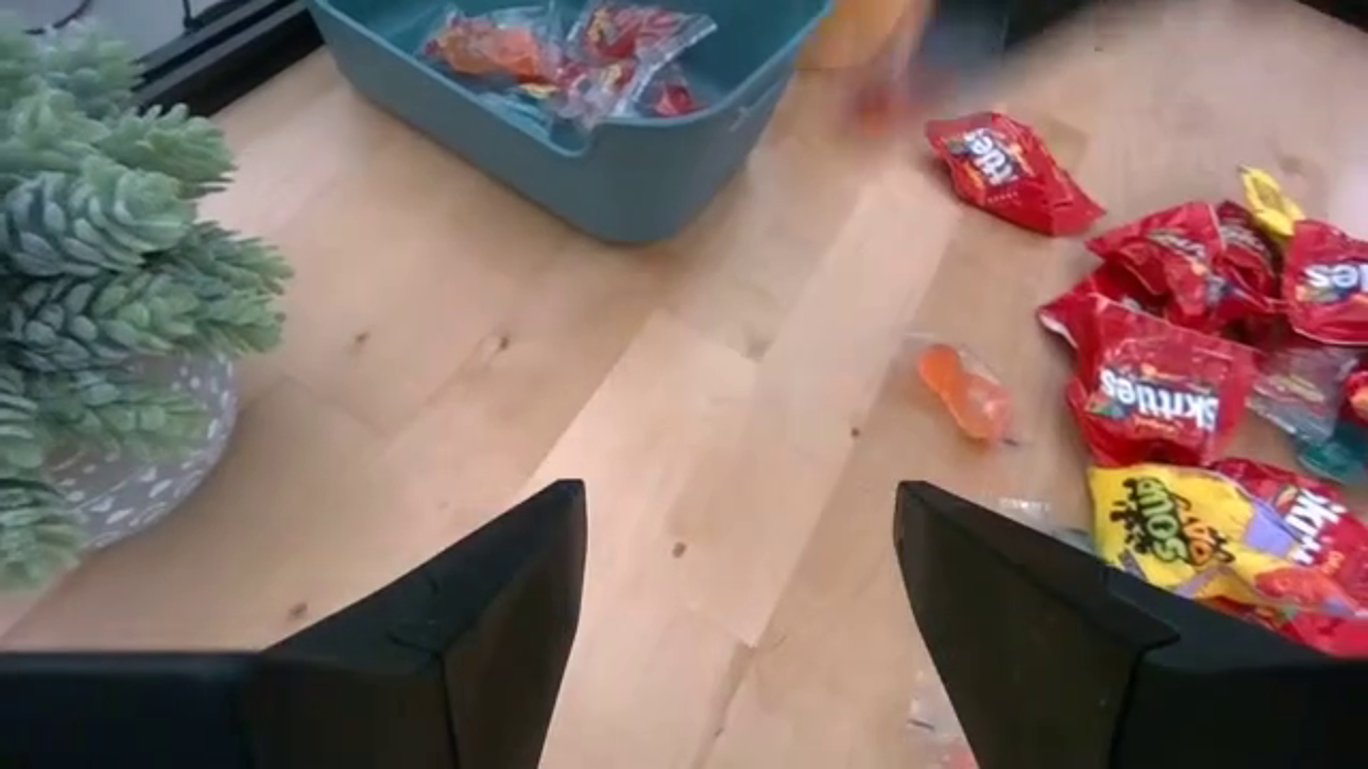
A string stretched from the yellow packet located at (1275, 210) to the candy located at (1009, 178) would measure 12.7 cm.
The actual length of the candy located at (1009, 178) is close to 7.8 cm.
The depth of the candy located at (1009, 178) is 33.8 cm.
